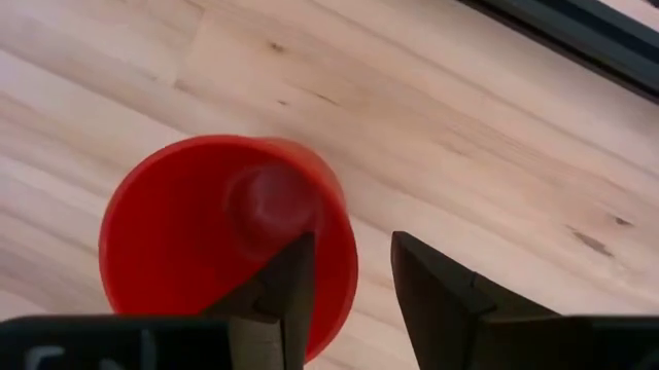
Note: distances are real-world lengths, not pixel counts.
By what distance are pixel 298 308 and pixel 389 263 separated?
140 mm

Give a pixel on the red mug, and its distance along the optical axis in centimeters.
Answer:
(206, 226), 16.8 centimeters

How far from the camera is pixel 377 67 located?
0.19 metres

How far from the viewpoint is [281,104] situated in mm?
192

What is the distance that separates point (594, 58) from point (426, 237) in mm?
132

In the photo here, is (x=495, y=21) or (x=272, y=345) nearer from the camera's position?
(x=272, y=345)

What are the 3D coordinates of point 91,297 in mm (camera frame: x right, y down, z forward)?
(-152, 71, 213)

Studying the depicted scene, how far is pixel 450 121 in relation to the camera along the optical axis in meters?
0.19

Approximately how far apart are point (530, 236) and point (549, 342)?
7.10 inches

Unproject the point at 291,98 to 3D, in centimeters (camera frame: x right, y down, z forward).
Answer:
(-2.0, -5.1, 19.1)

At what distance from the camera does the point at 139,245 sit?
12.4 centimetres

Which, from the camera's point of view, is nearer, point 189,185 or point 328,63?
point 189,185

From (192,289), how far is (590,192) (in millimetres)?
222

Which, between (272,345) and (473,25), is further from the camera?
(473,25)

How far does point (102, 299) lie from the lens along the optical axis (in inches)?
8.38

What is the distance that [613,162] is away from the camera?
7.49 inches

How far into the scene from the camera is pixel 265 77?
0.19 metres

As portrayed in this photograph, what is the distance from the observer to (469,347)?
0.06 meters
